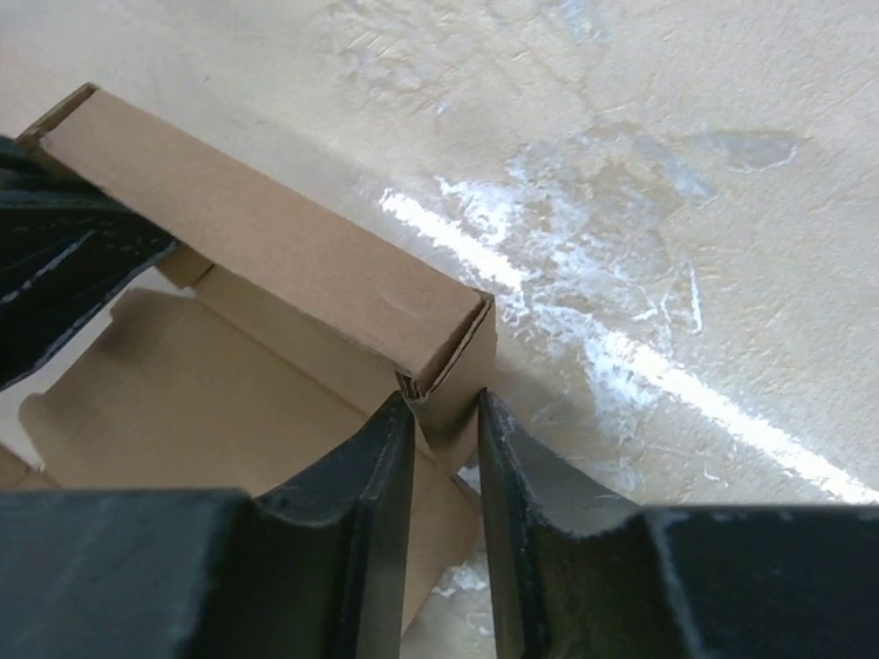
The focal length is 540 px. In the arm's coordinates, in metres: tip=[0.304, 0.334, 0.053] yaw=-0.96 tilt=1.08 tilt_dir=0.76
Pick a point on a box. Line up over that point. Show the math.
Box: at (263, 240)
Going straight down, the gripper lands at: (445, 402)
Offset right in the image ≈ -0.030 m
Offset up in the image ≈ 0.033 m
Image right, in the arm's axes = (cos(yaw), sin(yaw)) = (cos(-0.96), sin(-0.96)) = (0.574, -0.819)
Image up, in the arm's axes = (-sin(yaw), cos(yaw)) = (0.819, 0.574)
Move = offset right · image right + offset up · image up = -0.030 · (0.574, -0.819) + 0.033 · (0.819, 0.574) = (0.010, 0.044) m
Goal = tip + move = (0.304, 0.334) + (0.010, 0.044) = (0.314, 0.378) m
Length of the move = √(0.010² + 0.044²) = 0.045 m
Lined up already (within 0.02 m)? 0.045 ≥ 0.02, so no
